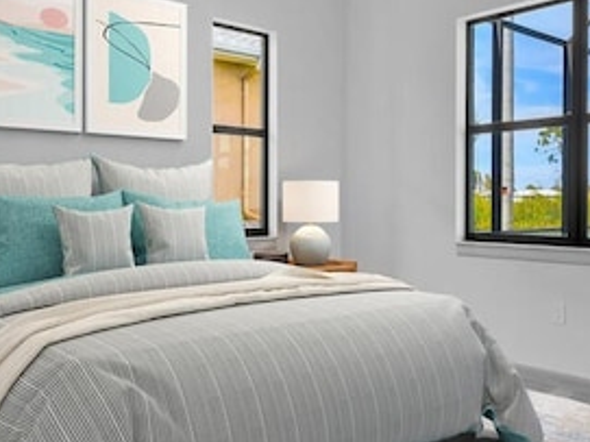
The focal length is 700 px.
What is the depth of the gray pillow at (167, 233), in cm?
346.1
